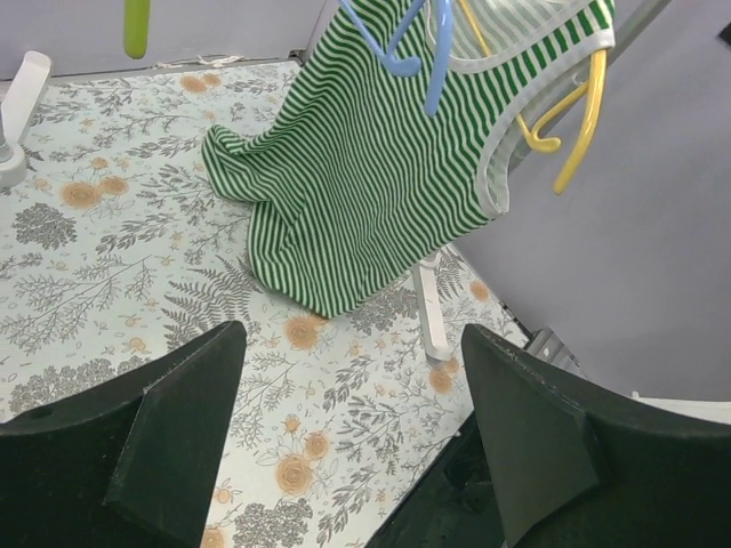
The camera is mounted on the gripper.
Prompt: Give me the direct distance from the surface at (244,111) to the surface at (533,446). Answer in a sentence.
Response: The estimated distance from the surface at (533,446) to the surface at (244,111) is 76.0 centimetres.

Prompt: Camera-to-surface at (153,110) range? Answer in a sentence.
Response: Judging by eye, the surface at (153,110) is 65.4 centimetres from the camera.

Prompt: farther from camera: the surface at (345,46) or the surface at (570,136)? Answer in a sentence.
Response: Depth comparison of the surface at (345,46) and the surface at (570,136): the farther is the surface at (570,136).

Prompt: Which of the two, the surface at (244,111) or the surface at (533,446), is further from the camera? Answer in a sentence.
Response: Between the surface at (533,446) and the surface at (244,111), the one that lies farther from the camera is the surface at (244,111).

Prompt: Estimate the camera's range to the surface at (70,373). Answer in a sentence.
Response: The estimated depth of the surface at (70,373) from the camera is 43.4 centimetres.

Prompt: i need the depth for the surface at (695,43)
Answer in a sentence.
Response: From where the picture was taken, the surface at (695,43) is about 54.5 centimetres away.

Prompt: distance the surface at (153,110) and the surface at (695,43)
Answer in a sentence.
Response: The estimated distance from the surface at (695,43) to the surface at (153,110) is 72.4 centimetres.

